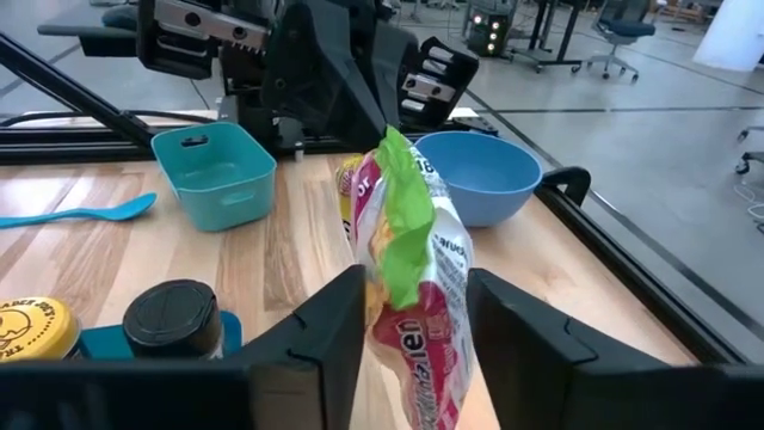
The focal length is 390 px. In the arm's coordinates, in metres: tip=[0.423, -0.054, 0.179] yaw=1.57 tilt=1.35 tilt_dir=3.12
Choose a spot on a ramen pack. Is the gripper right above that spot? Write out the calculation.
Ramen pack: at (407, 233)
Going straight down, the gripper lands at: (419, 282)
Error right in the image ≈ -0.004 m
Error up in the image ≈ 0.011 m
Image right, in the arm's axes = (cos(yaw), sin(yaw)) = (cos(1.57), sin(1.57)) = (0.001, 1.000)
Image up, in the arm's axes = (-sin(yaw), cos(yaw)) = (-1.000, 0.001)
Move = error right · image right + error up · image up = -0.004 · (0.001, 1.000) + 0.011 · (-1.000, 0.001) = (-0.011, -0.004) m
Target = tip + move = (0.423, -0.054) + (-0.011, -0.004) = (0.412, -0.058) m
Length of the move = √((-0.011)² + (-0.004)²) = 0.012 m
Lined up (within 0.02 m)? 0.012 < 0.02, so yes
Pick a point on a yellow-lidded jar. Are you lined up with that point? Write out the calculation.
Yellow-lidded jar: at (38, 320)
Going straight down, the gripper lands at: (419, 282)
Error right in the image ≈ -0.169 m
Error up in the image ≈ 0.045 m (measured in the arm's xy plane; from this camera angle, the point appears below the landing spot)
Image right, in the arm's axes = (cos(yaw), sin(yaw)) = (cos(1.57), sin(1.57)) = (0.001, 1.000)
Image up, in the arm's axes = (-sin(yaw), cos(yaw)) = (-1.000, 0.001)
Move = error right · image right + error up · image up = -0.169 · (0.001, 1.000) + 0.045 · (-1.000, 0.001) = (-0.045, -0.169) m
Target = tip + move = (0.423, -0.054) + (-0.045, -0.169) = (0.378, -0.223) m
Length of the move = √((-0.045)² + (-0.169)²) = 0.175 m
Lined up (within 0.02 m)? 0.175 ≥ 0.02, so no
